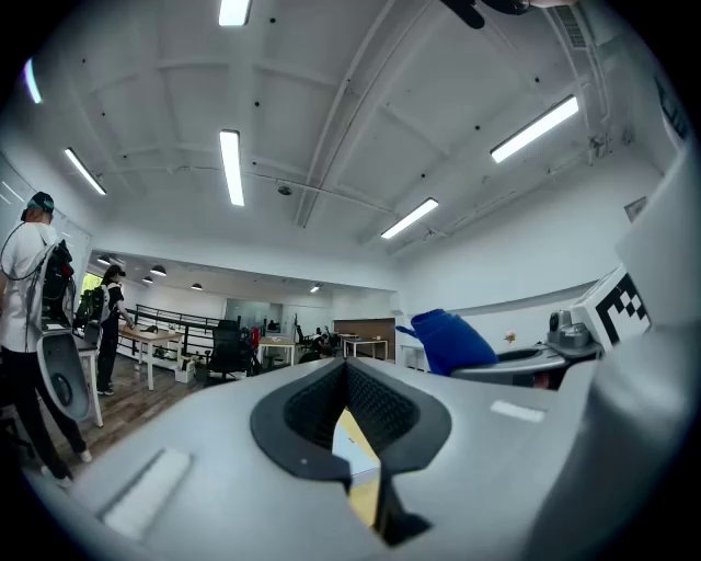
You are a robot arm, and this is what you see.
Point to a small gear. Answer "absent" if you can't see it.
absent
Find any cloth. Give the pixel, then the depth in metres. Answer "absent" if you can't see it.
(449, 343), 0.14 m
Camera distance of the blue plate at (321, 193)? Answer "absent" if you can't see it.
absent
